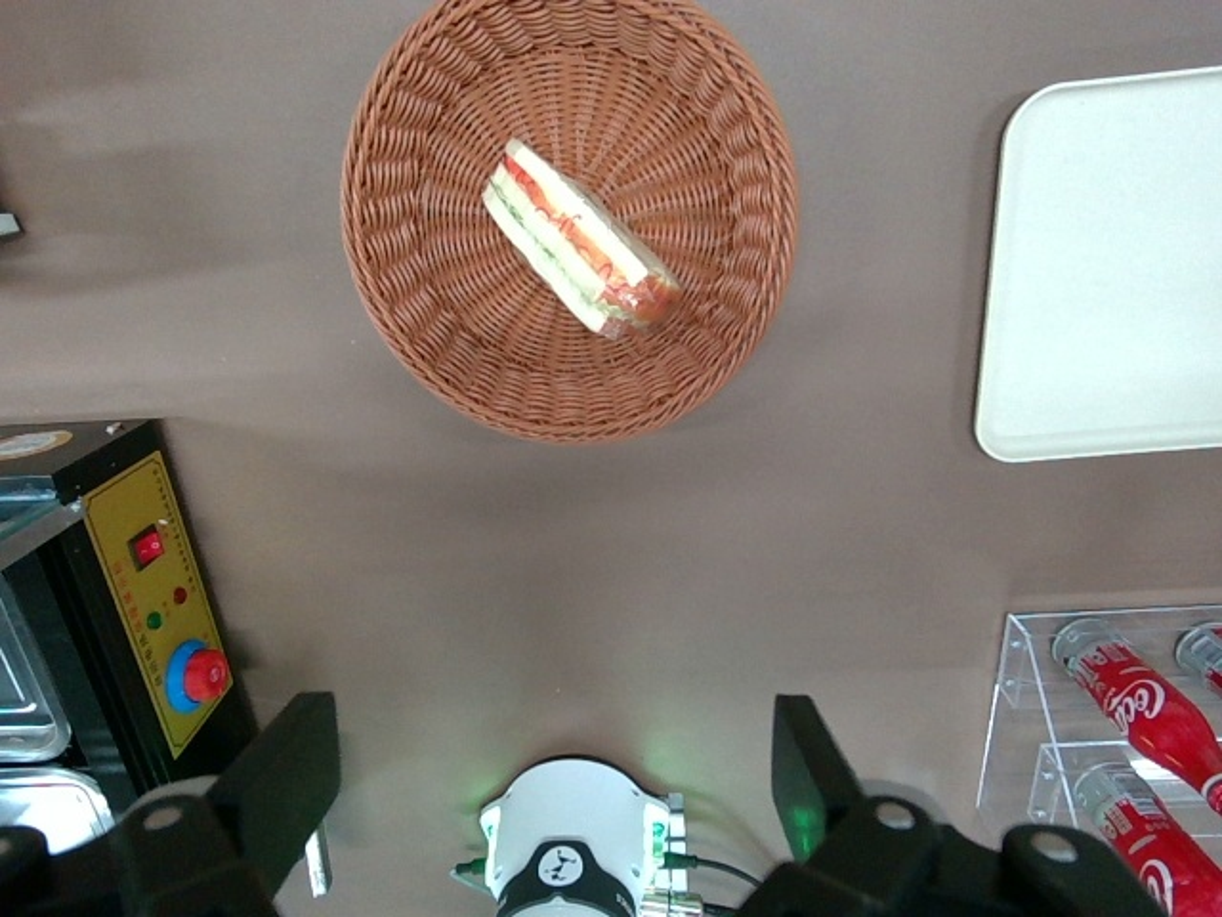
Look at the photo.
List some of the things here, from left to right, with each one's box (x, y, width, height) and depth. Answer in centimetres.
- black and yellow machine: [0, 420, 258, 392], 53.3 cm
- brown wicker basket: [342, 0, 454, 443], 47.8 cm
- wrapped sandwich: [483, 139, 197, 199], 42.0 cm
- white rectangular tray: [976, 67, 246, 395], 53.9 cm
- red soda bottle: [1052, 617, 170, 197], 54.2 cm
- red soda bottle: [1075, 764, 147, 153], 56.0 cm

